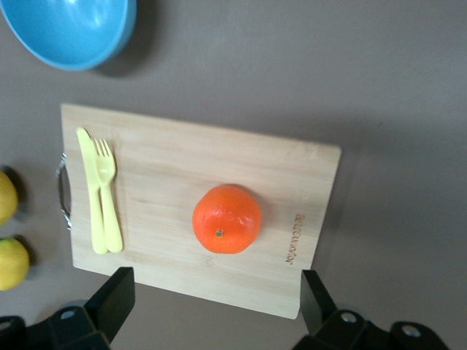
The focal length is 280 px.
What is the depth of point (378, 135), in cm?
30.2
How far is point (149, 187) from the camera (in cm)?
35.2
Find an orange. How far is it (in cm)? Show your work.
Location: (225, 219)
Edge pixels: (202, 245), (251, 196)
Size in the image = √((251 − 202)² + (245 − 196)²) = 69 px
True size ≈ 7.4 cm
Depth = focal length × true size ÷ size in the image = 280 × 7.4 ÷ 69 = 30.0 cm
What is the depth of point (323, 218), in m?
0.33
